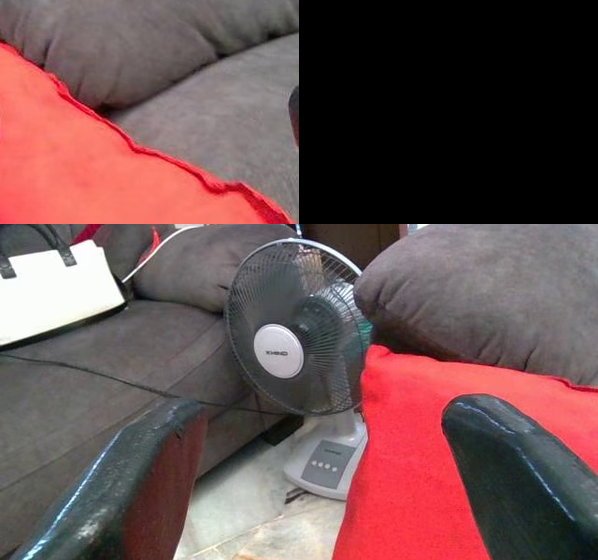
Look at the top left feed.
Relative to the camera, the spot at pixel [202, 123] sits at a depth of 35.3 cm.
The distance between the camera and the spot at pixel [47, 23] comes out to 34.8 cm.
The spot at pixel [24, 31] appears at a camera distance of 35.9 cm.
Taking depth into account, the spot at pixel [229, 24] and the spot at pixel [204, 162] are 14.2 cm apart.
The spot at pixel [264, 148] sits 32.3 cm from the camera.
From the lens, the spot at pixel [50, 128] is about 29.2 cm away.
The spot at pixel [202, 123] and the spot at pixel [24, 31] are 15.9 cm apart.
